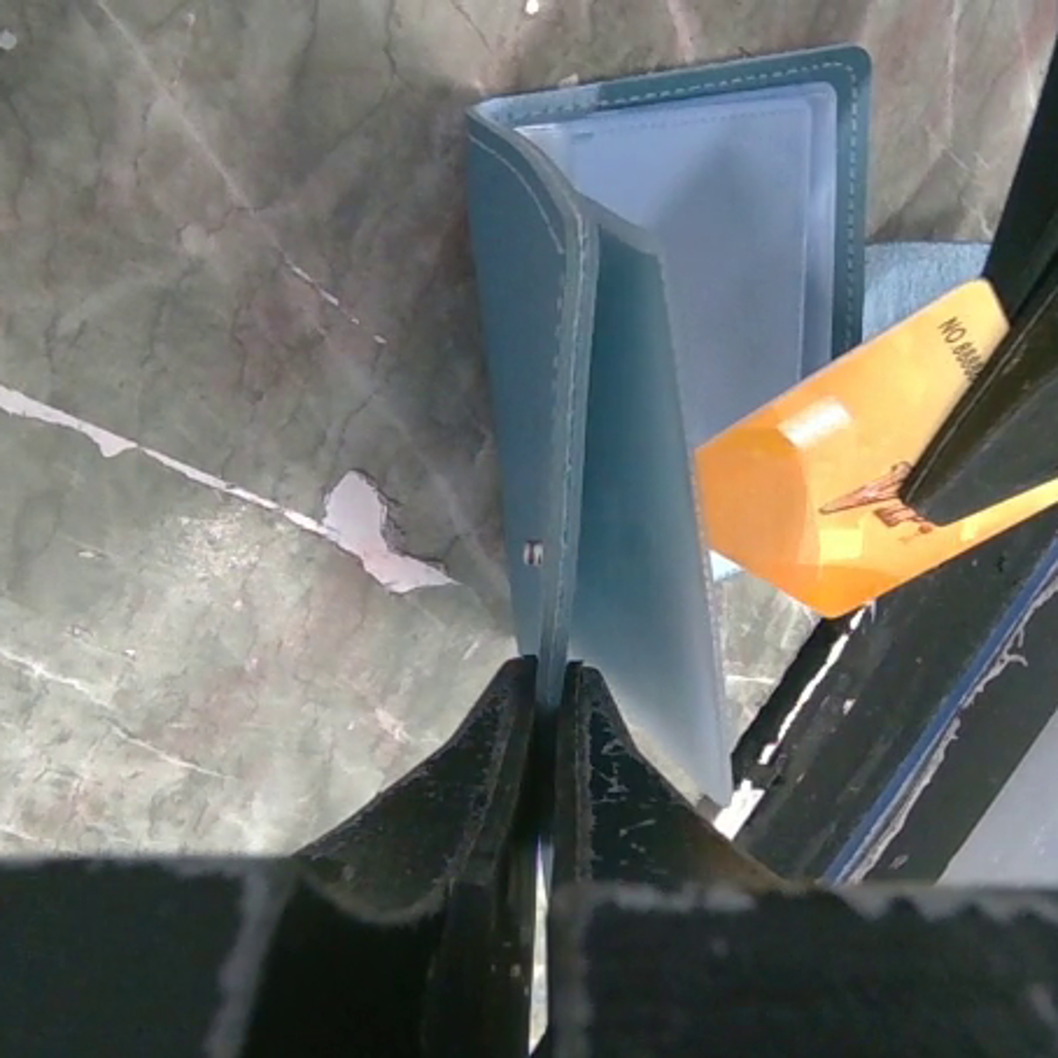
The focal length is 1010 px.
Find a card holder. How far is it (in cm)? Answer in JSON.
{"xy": [665, 187], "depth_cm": 17.9}
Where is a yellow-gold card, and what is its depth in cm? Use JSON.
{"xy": [809, 523], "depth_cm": 16.4}
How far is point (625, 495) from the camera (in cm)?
13.5
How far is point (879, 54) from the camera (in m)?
0.20
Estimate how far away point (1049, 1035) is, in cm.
3.1
